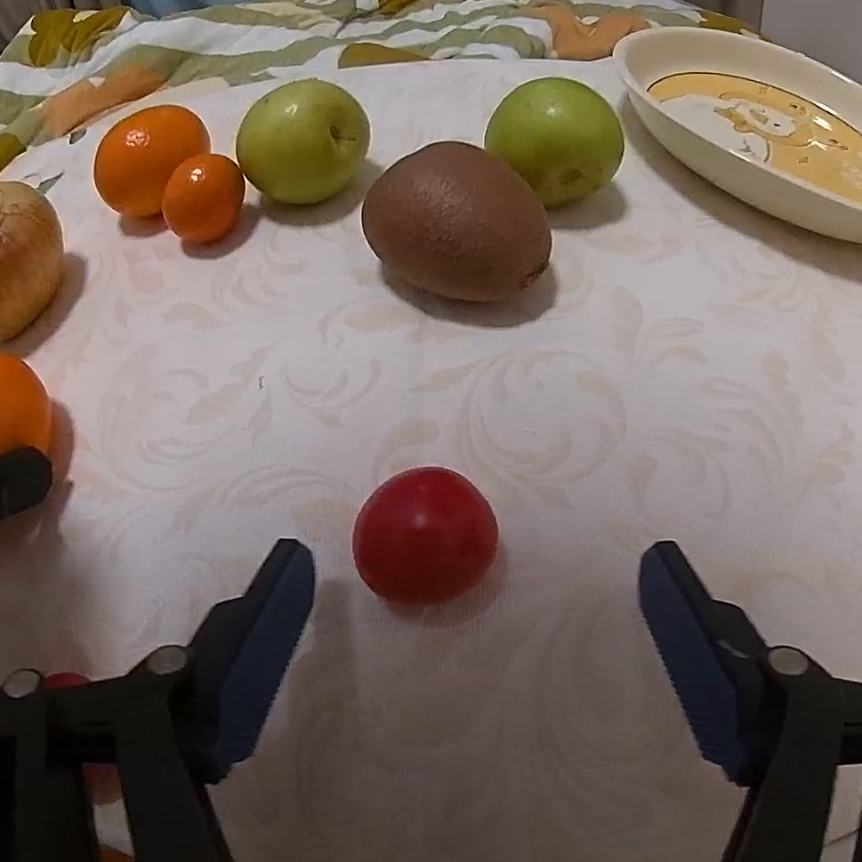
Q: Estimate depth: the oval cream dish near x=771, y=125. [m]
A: Approximately 0.246 m.
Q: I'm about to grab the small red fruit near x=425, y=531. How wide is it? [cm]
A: That'd be about 3.3 cm.
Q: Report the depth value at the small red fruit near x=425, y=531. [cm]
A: It's about 11.4 cm away.
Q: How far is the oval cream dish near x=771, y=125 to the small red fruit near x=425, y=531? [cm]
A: Straight line: 29.1 cm.
